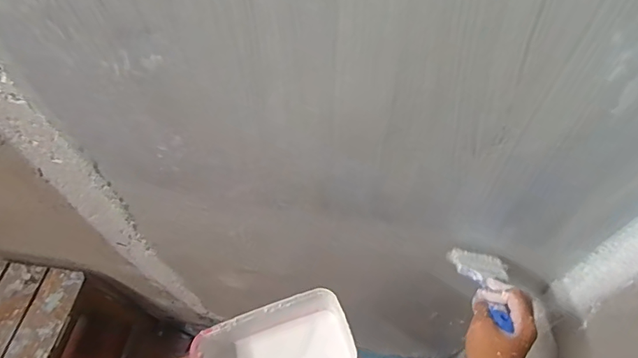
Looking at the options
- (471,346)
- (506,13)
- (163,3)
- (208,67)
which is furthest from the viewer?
(471,346)

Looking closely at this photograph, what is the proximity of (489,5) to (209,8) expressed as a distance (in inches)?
9.56

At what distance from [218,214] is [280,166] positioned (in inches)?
9.04

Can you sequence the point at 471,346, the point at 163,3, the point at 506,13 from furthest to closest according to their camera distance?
the point at 471,346 > the point at 163,3 > the point at 506,13

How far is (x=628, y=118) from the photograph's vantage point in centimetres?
41.8

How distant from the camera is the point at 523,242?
26.53 inches

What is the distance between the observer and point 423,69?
0.419 m

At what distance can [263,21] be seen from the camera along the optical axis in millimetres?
407

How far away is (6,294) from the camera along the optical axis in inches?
44.09

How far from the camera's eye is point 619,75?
37.8cm

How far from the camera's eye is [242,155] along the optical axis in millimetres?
621

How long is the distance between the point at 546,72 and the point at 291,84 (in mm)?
244

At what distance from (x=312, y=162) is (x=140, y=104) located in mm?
221

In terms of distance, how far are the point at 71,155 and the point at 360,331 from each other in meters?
0.872

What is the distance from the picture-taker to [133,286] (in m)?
1.230

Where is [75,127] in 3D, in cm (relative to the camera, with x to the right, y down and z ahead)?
(-32.2, -7.0, 62.3)

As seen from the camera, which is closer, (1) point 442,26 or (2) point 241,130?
(1) point 442,26

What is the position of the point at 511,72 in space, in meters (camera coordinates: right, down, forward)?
(0.175, -0.097, 0.400)

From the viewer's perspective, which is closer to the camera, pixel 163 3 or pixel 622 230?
pixel 163 3

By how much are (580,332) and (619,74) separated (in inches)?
17.91

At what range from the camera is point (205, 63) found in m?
0.474

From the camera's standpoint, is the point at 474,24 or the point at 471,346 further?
the point at 471,346

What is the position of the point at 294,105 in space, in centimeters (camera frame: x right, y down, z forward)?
(-2.6, -8.2, 50.3)
